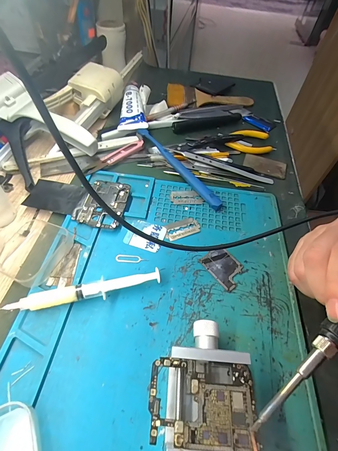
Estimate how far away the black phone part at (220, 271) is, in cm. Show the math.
Edge pixels: (206, 254), (236, 286)
Actual size across the line of sight ≈ 4.5 cm
Apparent size = √((236 − 206)² + (286 − 254)²) = 44 px
Focal length ≈ 240 px
Depth = focal length × actual size / apparent size = 240 × 4.5 / 44 = 24.5 cm
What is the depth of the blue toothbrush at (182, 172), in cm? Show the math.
Edge pixels: (141, 129), (220, 208)
Actual size across the line of sight ≈ 15.3 cm
Apparent size = √((220 − 141)² + (208 − 129)²) = 112 px
Depth = focal length × actual size / apparent size = 240 × 15.3 / 112 = 32.8 cm
